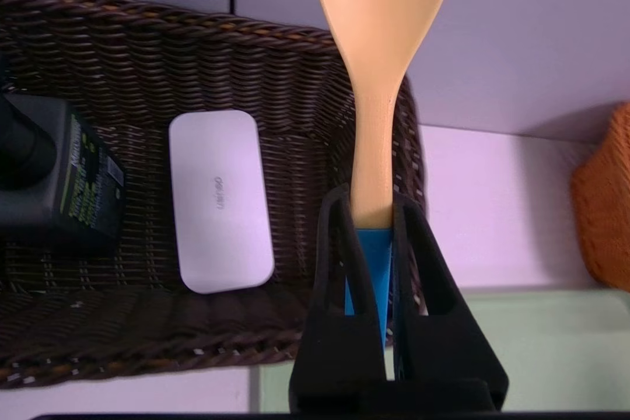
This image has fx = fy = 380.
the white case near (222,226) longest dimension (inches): 5.3
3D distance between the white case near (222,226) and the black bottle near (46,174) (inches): 4.3
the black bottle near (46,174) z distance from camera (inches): 6.7
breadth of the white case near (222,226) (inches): 2.5
